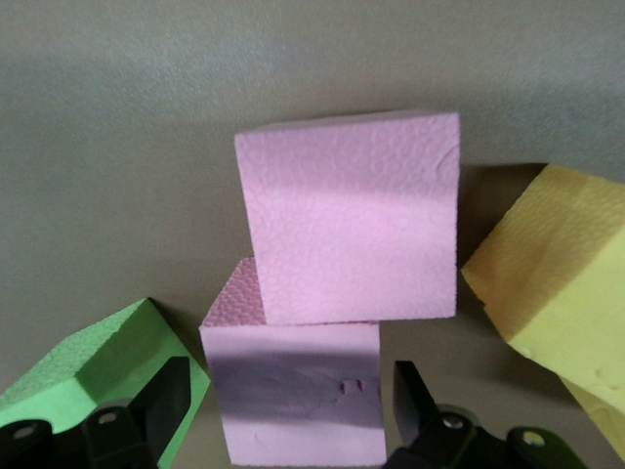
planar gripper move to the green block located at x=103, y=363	7.8 centimetres to the left, 1.1 centimetres up
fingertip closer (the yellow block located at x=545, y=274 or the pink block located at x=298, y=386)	the pink block
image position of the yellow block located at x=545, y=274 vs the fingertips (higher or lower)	higher
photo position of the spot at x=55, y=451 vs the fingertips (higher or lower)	lower
